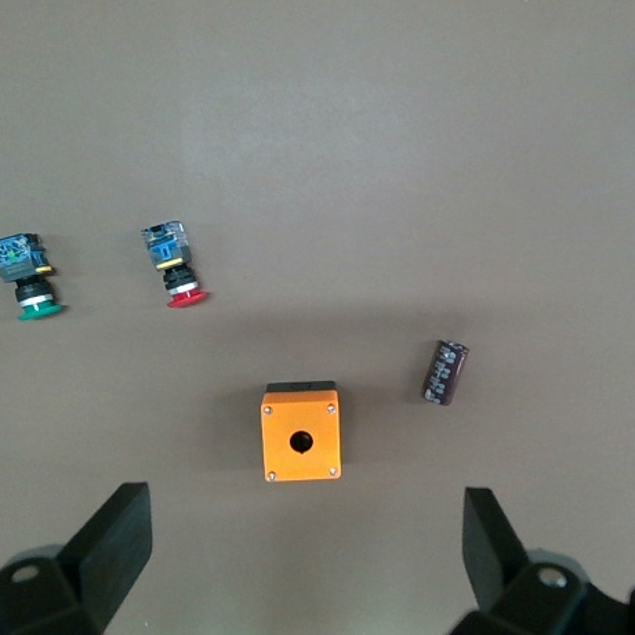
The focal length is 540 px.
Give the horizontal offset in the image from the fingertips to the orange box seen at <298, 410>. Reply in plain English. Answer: The off-center distance of the orange box seen at <298, 410> from the gripper centerline is 31 millimetres left.
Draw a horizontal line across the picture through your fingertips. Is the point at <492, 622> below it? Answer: Yes.
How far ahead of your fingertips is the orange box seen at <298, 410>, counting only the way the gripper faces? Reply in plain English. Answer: Moving straight along its axis, the tool tip reaches the level of the orange box seen at <298, 410> after 327 millimetres.
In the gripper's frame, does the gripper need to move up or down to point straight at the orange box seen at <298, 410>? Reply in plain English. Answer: In the tool frame, pointing straight at the orange box seen at <298, 410> requires the gripper to move down.
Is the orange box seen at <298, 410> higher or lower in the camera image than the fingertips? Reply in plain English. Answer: In the camera image, the orange box seen at <298, 410> appears higher than the fingertips.
